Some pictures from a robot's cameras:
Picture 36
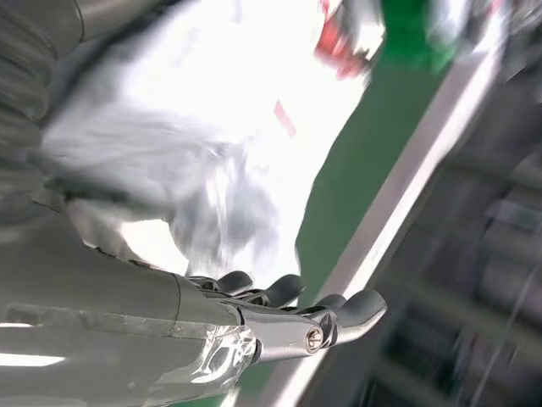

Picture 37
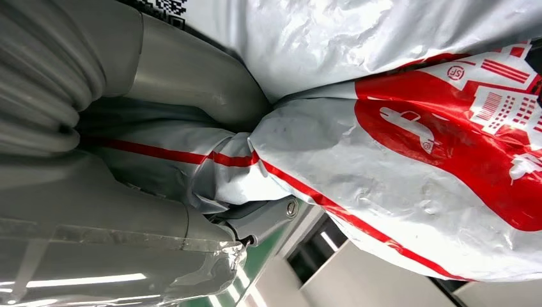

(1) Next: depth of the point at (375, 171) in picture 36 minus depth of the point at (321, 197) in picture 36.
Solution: Around 0.10 m
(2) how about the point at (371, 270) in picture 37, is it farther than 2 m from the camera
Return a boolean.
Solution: True
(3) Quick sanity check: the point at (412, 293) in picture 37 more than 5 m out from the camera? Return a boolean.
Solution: False
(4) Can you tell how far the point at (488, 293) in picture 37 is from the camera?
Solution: Around 2.51 m
